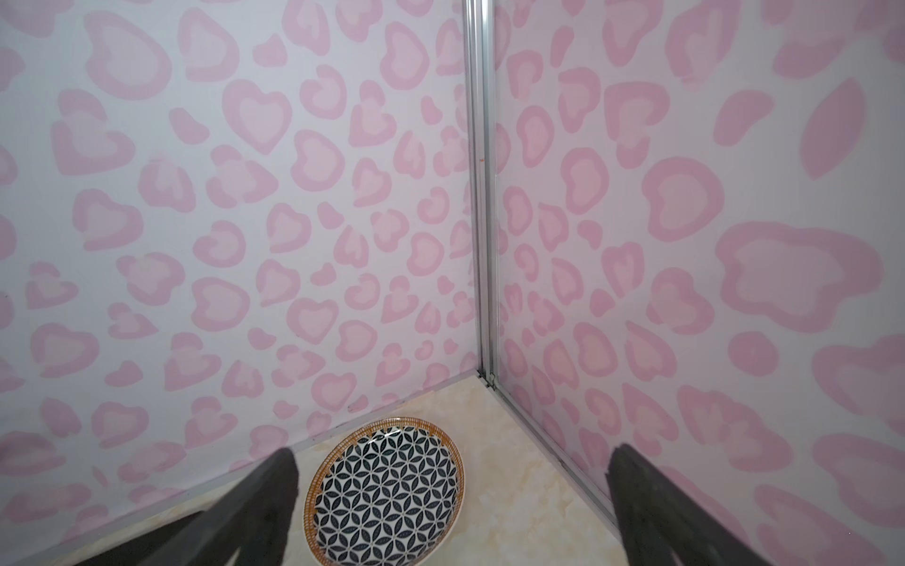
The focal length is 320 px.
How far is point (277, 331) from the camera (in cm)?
47.1
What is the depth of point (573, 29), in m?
0.340
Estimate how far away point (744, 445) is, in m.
0.286
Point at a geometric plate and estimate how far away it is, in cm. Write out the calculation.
Location: (385, 486)
Edge pixels: (308, 491), (464, 491)
Apparent size = 464 - 308 = 156 px
True size ≈ 20.1 cm
Depth = focal length · true size / apparent size = 320 · 20.1 / 156 = 41.2 cm
